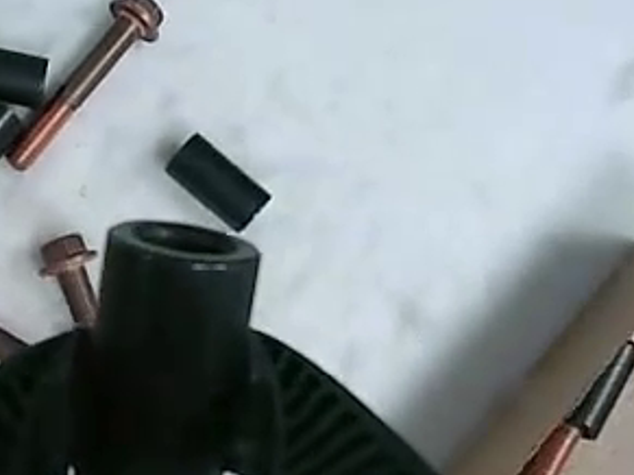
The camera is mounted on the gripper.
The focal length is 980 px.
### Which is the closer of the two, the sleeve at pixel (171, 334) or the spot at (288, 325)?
The sleeve at pixel (171, 334).

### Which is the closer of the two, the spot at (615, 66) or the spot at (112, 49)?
The spot at (112, 49).

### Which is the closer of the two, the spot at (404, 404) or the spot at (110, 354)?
The spot at (110, 354).

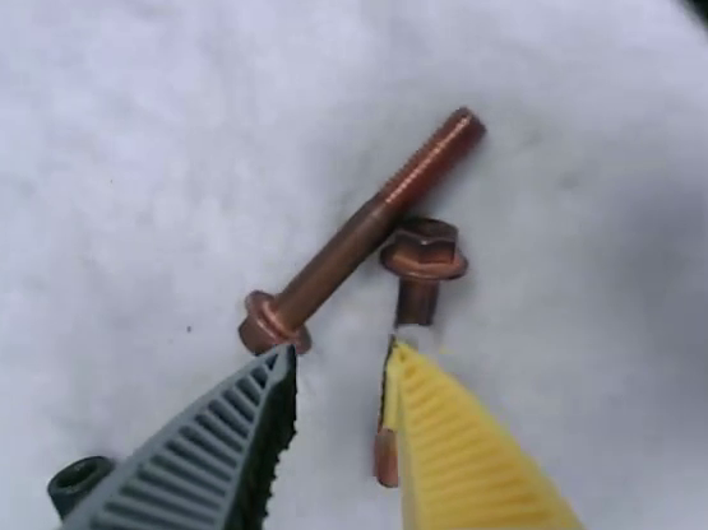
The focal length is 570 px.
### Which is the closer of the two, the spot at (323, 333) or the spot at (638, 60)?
The spot at (638, 60).

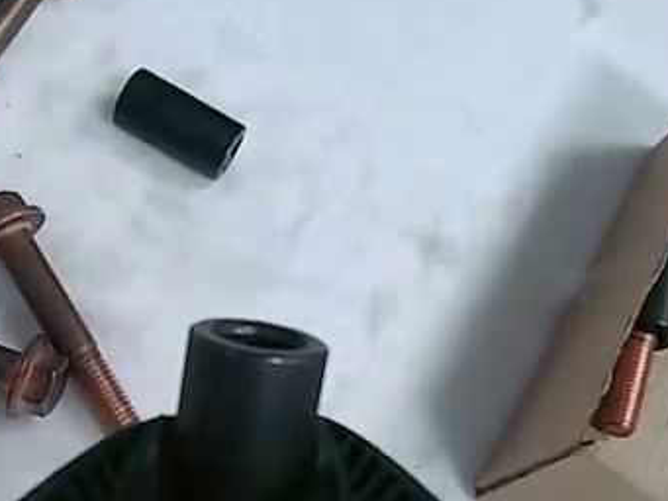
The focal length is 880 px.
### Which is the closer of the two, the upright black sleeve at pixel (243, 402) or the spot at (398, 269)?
The upright black sleeve at pixel (243, 402).

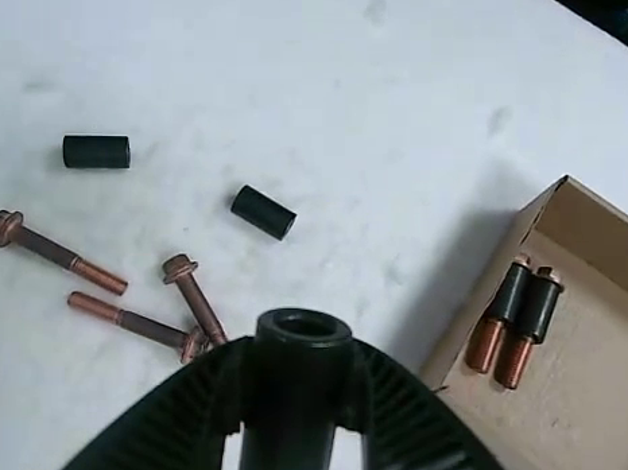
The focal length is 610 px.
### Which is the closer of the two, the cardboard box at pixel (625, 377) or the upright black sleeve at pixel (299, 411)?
The upright black sleeve.

